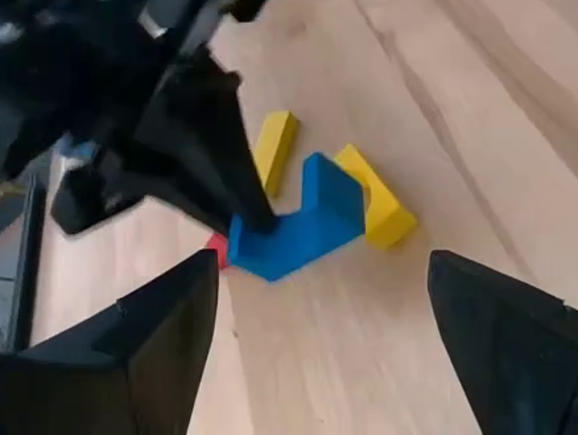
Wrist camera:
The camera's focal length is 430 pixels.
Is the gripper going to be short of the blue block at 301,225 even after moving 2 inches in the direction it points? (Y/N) Y
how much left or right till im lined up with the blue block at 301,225 Left by 0.1 inches
